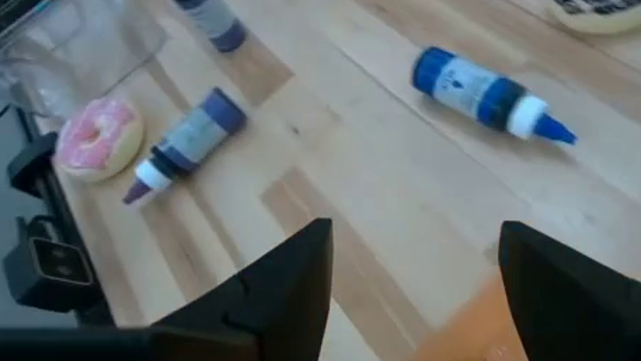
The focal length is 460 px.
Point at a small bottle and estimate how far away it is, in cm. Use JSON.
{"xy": [476, 90], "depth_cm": 30.1}
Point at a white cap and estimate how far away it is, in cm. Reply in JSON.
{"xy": [532, 107], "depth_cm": 28.7}
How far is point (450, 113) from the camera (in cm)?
33.8
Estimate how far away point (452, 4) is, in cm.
38.8
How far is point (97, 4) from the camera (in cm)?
41.1
